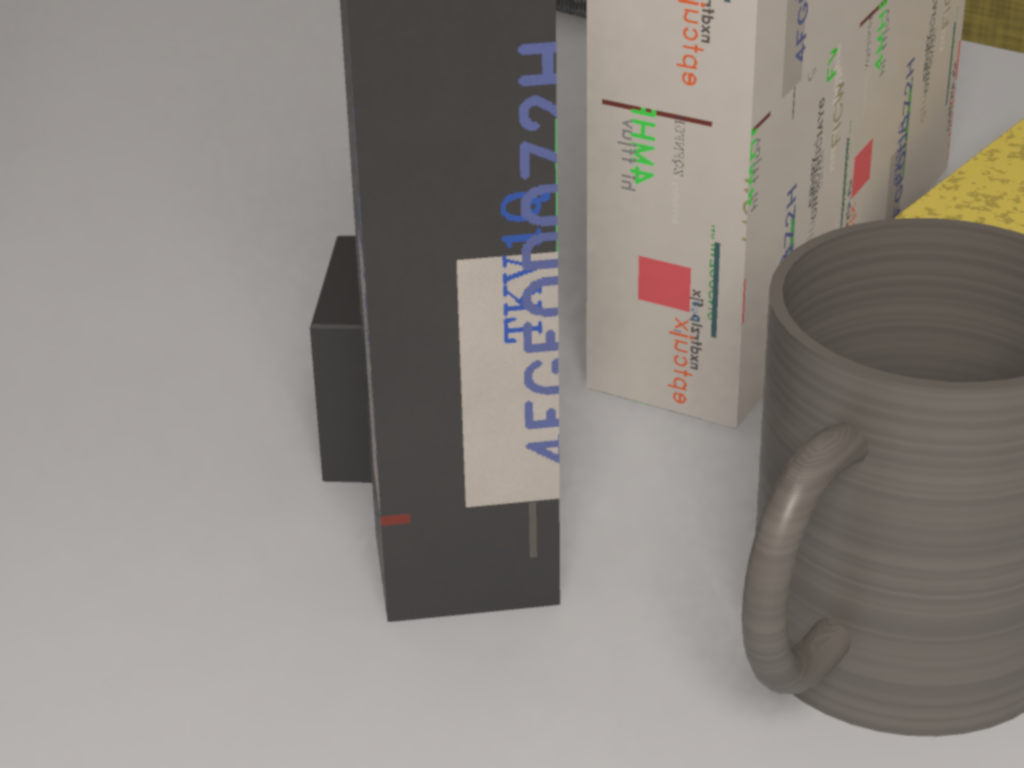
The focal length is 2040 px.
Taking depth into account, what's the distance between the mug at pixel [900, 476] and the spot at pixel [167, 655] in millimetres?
About 192 mm apart.
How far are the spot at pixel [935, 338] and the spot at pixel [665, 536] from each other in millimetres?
The distance is about 93 mm.
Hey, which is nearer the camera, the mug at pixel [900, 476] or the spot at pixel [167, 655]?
The mug at pixel [900, 476] is nearer.
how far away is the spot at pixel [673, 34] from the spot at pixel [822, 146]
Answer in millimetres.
That's roughly 81 mm.
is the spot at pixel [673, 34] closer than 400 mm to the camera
nope
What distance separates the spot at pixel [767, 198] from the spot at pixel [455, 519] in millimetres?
They're about 136 mm apart.
